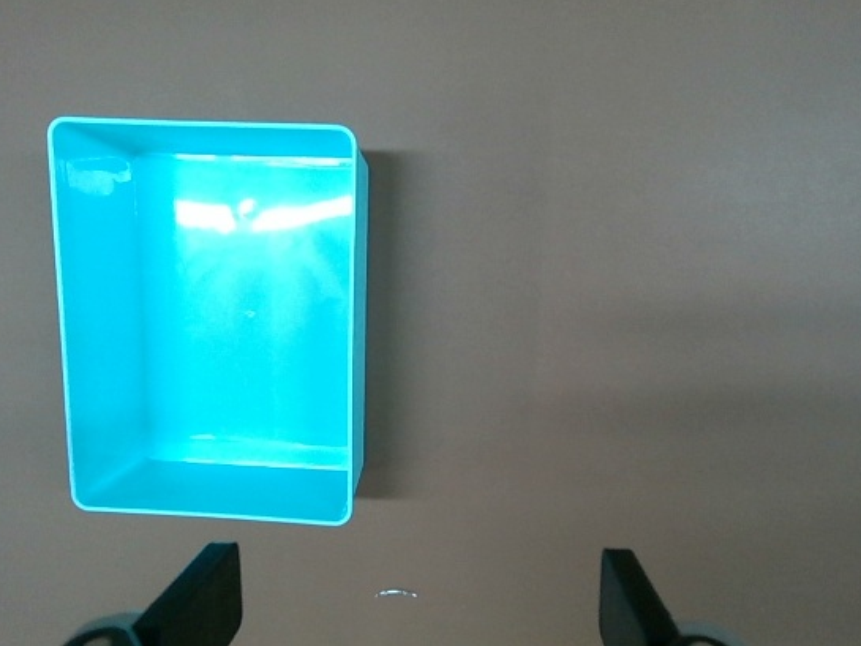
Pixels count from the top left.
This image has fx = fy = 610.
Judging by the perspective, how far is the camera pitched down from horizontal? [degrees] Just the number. 82
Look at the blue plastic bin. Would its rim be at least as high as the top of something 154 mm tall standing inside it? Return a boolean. false
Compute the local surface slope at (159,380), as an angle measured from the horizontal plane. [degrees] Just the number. 0
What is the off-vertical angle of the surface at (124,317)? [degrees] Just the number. 7
